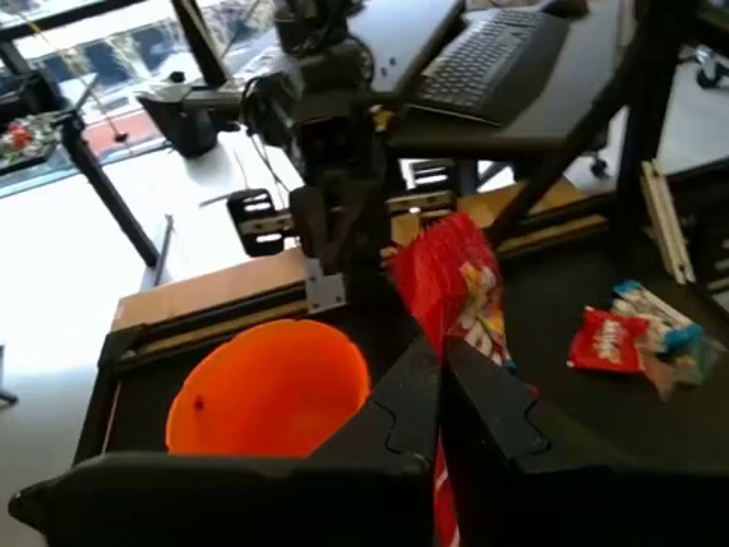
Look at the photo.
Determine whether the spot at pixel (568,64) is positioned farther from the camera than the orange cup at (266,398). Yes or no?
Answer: yes
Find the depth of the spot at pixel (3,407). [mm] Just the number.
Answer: 1896
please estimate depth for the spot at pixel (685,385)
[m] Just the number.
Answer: 0.485
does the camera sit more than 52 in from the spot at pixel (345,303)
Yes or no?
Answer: no
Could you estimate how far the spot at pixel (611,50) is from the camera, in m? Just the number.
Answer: 0.913
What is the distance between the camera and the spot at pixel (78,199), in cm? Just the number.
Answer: 303.1
